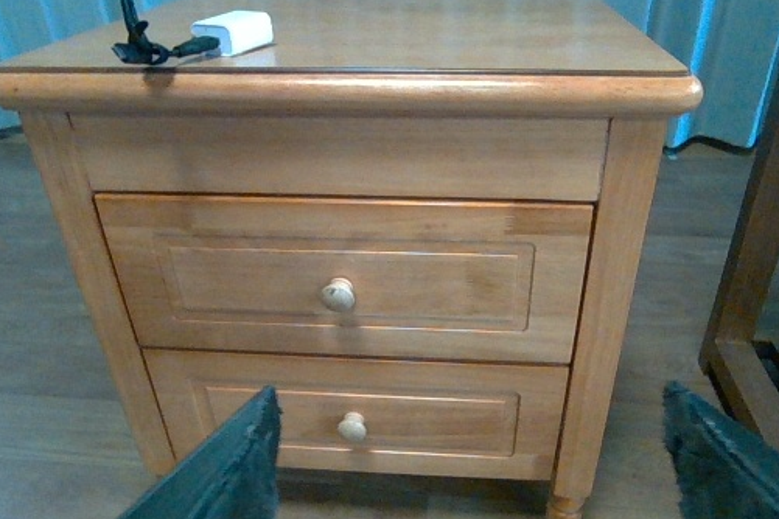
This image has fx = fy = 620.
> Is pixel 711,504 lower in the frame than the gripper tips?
yes
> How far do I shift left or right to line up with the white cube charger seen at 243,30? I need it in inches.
5.1 inches to the left
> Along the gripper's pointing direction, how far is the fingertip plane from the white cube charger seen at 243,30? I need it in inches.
15.3 inches
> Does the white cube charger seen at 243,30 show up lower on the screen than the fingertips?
no
